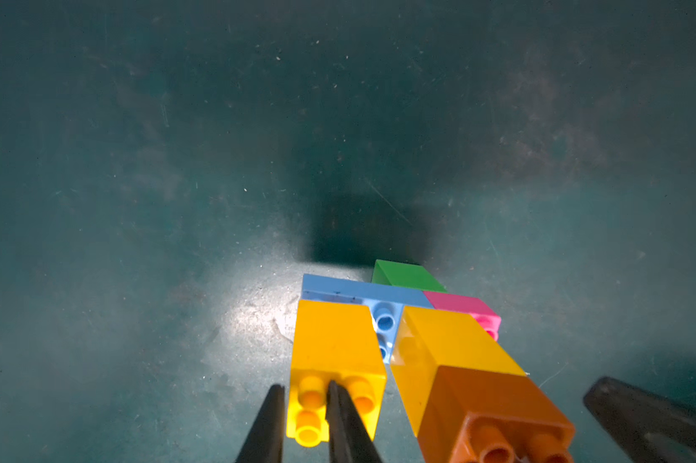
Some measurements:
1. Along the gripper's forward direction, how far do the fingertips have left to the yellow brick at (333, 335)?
0.018m
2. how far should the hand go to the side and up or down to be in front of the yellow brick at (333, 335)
0.010m right and 0.012m up
